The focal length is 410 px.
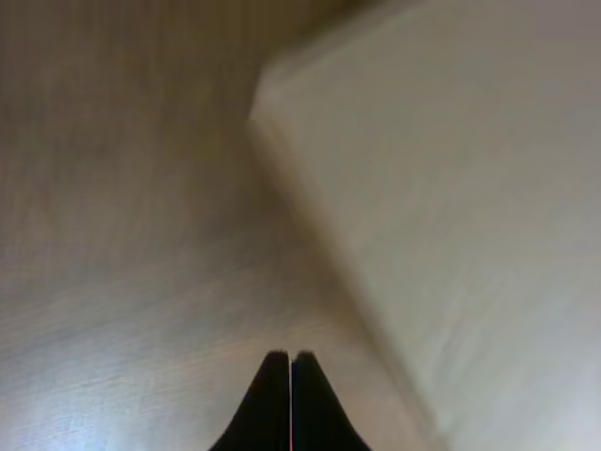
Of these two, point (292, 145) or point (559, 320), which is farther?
point (559, 320)

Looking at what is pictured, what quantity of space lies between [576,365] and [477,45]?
151 millimetres

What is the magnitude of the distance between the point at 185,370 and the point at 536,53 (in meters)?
0.20

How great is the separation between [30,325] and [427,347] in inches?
6.76

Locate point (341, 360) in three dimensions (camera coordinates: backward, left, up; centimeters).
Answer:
(-18.3, -1.8, -6.1)

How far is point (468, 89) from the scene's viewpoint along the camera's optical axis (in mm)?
160

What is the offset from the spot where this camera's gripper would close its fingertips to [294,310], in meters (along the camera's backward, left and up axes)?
(-0.081, 0.001, -0.003)

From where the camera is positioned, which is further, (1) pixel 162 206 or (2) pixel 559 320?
(2) pixel 559 320

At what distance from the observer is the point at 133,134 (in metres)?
0.16

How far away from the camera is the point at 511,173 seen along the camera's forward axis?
0.17 m

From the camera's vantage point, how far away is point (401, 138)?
0.531 feet

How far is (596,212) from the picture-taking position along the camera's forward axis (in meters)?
0.17

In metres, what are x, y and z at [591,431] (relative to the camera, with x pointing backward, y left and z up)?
(-0.196, -0.142, -0.100)

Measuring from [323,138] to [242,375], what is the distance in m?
0.11

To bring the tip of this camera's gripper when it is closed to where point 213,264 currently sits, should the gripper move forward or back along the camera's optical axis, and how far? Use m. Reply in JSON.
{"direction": "forward", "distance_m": 0.074}

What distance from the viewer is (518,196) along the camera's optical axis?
0.17 meters

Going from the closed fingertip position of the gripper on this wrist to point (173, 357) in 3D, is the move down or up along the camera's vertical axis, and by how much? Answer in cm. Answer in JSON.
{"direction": "down", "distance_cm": 2.4}

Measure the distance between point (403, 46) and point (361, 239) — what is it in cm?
7.7

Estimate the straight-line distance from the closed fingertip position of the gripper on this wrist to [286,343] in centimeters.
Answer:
8.6

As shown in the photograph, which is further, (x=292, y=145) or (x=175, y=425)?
(x=175, y=425)

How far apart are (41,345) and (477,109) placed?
20.6 centimetres

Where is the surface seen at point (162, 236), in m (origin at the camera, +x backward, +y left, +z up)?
(-0.165, 0.056, -0.004)

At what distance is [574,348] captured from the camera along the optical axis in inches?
7.33

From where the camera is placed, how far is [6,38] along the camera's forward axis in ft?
0.48

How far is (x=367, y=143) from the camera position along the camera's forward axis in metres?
0.16
